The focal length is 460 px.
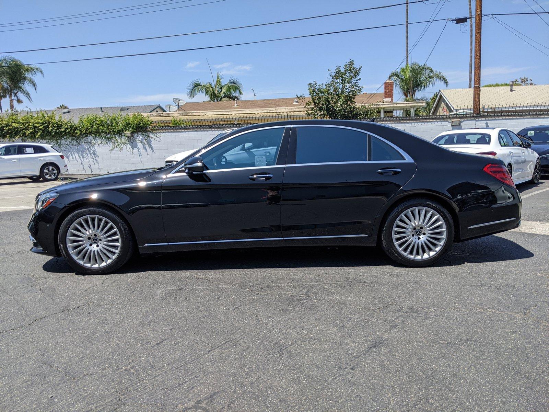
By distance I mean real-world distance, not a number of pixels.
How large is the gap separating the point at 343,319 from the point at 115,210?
9.08 ft

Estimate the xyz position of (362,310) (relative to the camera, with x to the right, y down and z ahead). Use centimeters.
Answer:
(72, 86, 382)

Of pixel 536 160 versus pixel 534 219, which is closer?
pixel 534 219

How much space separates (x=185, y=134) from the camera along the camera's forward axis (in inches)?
850

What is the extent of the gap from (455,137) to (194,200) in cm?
759

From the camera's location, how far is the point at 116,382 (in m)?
2.82

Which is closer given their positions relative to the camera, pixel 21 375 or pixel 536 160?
pixel 21 375

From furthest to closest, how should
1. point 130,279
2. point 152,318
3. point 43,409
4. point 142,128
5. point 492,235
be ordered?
point 142,128, point 492,235, point 130,279, point 152,318, point 43,409

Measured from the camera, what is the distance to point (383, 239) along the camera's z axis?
4.98 meters

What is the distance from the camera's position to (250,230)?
4930 millimetres

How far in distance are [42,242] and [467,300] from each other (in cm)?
435

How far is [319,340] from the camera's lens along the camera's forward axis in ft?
10.8

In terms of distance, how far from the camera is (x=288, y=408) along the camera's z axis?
2.52 metres

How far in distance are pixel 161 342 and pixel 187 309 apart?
2.06 ft

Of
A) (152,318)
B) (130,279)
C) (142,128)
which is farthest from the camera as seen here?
(142,128)

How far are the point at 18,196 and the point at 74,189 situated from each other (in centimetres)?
975

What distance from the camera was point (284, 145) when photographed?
503cm

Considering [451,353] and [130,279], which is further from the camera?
[130,279]

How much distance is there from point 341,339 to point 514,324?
4.39ft

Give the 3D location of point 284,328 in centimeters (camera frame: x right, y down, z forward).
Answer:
(8, 93, 351)

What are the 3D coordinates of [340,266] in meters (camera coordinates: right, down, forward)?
(0.73, 0.67, 5.11)

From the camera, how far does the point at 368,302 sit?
13.1 ft

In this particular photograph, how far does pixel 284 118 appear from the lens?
25516mm
